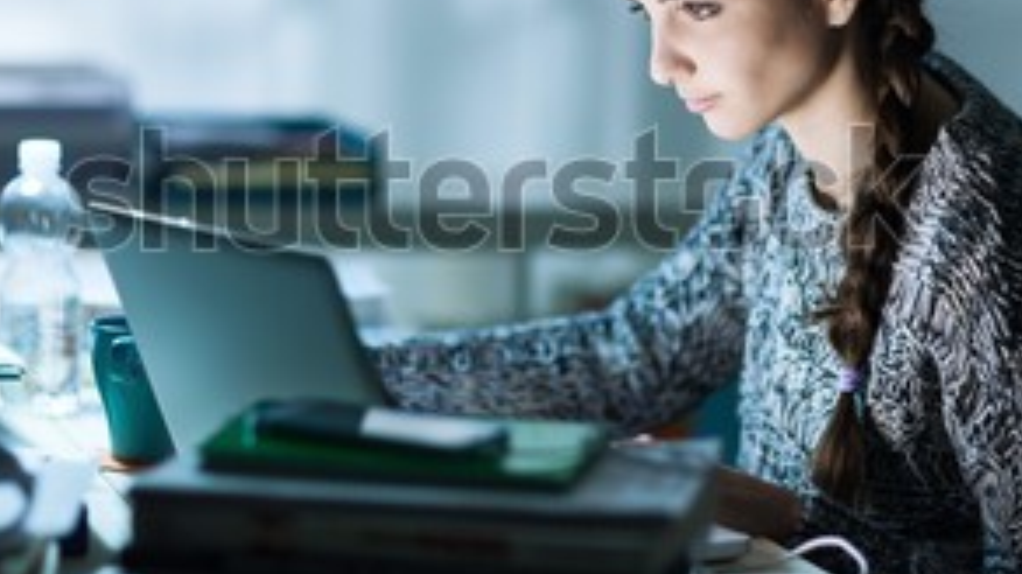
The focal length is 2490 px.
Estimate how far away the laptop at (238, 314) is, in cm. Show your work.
Opposite edges: (104, 204), (195, 449)
Real size: about 16.8 cm
Size in the image = sqrt((195 - 104)^2 + (449 - 204)^2) = 261 px
Distance = focal length * real size / size in the image = 2490 * 16.8 / 261 = 160.3 cm
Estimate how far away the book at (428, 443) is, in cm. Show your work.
Opposite edges: (211, 433), (598, 458)
Real size: about 19.8 cm
Size in the image = sqrt((598 - 211)^2 + (458 - 433)^2) = 388 px
Distance = focal length * real size / size in the image = 2490 * 19.8 / 388 = 127.1 cm
